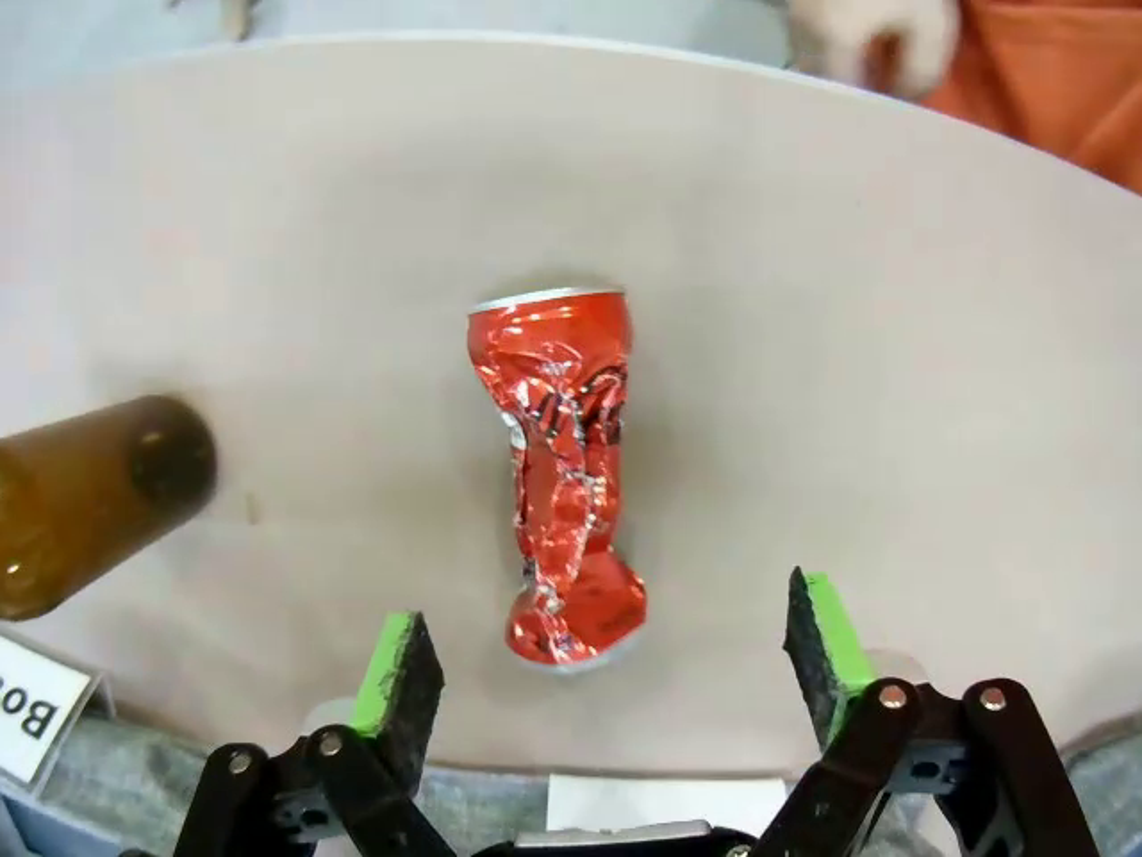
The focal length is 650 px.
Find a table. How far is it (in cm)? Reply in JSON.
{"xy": [891, 357], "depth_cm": 22.9}
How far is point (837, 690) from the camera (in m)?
0.099
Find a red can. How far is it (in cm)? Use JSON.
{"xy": [562, 472], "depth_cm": 19.0}
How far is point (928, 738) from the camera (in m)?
0.085
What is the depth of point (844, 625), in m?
0.115
